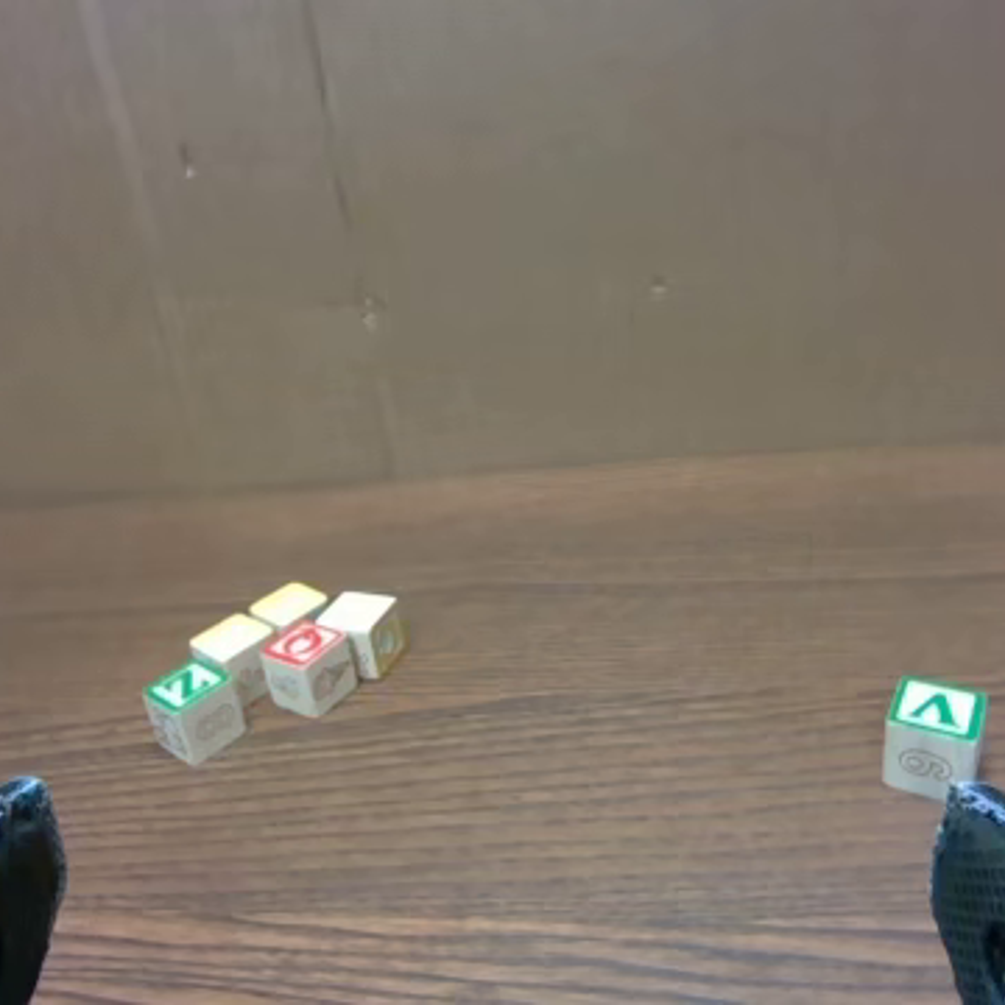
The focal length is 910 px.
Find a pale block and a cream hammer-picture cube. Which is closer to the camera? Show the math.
Pale block: pixel (194, 699), depth ≈ 39.2 cm
Cream hammer-picture cube: pixel (936, 716), depth ≈ 31.6 cm
Comparison: 31.6 < 39.2
Answer: cream hammer-picture cube
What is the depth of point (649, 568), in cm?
49.6
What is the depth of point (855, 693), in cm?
38.1
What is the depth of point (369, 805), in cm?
36.1
